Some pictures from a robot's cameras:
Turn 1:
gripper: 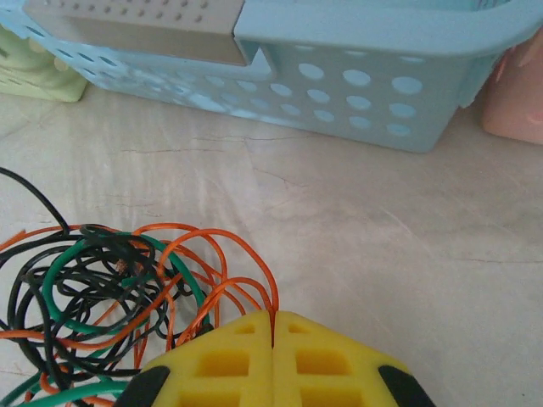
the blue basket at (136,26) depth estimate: 0.092m
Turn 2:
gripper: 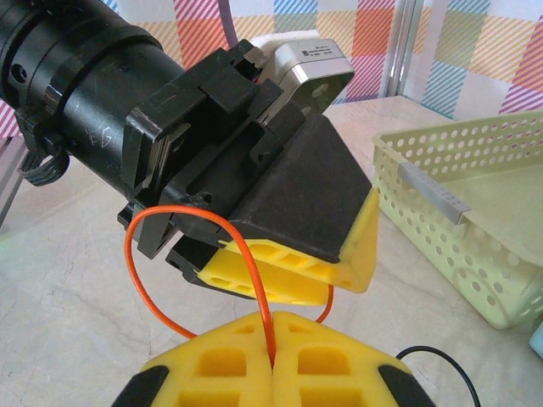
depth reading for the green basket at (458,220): 0.254m
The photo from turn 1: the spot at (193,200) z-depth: 0.168m
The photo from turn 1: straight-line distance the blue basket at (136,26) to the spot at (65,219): 0.137m
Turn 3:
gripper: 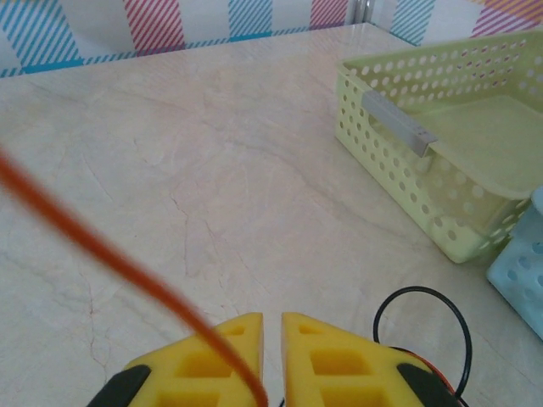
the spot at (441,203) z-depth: 0.246m
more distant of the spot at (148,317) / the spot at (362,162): the spot at (362,162)
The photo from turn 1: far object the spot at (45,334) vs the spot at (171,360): the spot at (45,334)
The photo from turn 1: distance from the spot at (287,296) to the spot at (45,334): 0.091m
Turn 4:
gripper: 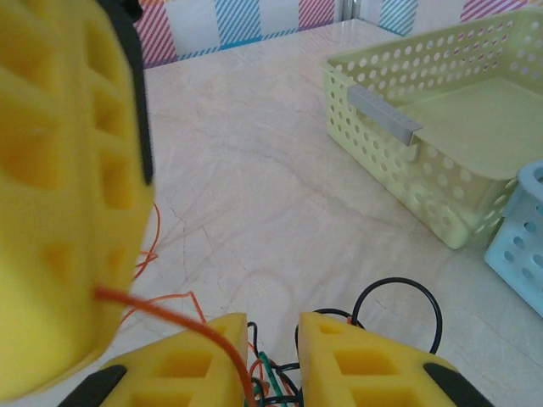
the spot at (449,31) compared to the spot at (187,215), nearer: the spot at (187,215)
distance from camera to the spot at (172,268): 0.260m
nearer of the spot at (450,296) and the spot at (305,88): the spot at (450,296)
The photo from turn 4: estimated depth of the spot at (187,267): 0.261m
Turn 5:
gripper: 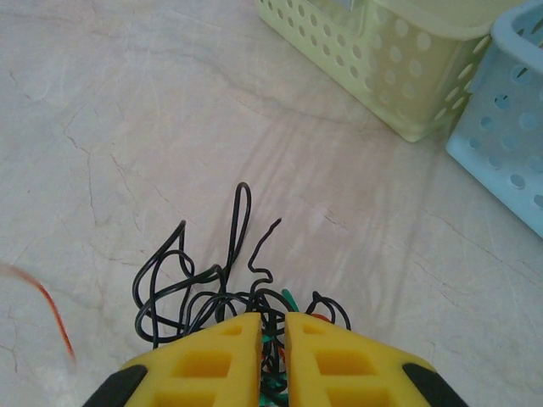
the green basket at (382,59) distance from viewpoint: 0.189m
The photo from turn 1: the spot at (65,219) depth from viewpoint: 0.188m
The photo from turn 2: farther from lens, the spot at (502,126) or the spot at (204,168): the spot at (502,126)
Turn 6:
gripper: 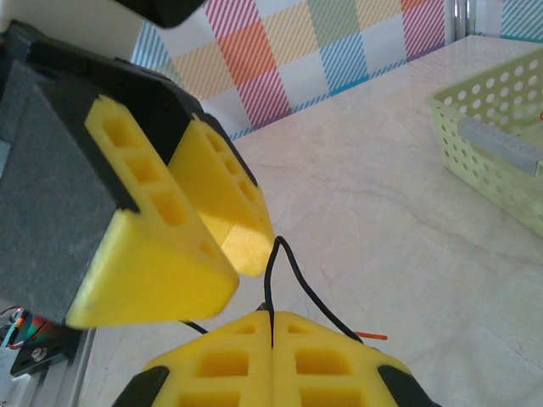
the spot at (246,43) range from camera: 0.598m
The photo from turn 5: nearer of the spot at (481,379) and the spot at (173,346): the spot at (173,346)
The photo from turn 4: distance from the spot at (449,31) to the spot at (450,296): 0.300m
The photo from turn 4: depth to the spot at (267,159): 0.352m
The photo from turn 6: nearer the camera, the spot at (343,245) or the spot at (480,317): the spot at (480,317)
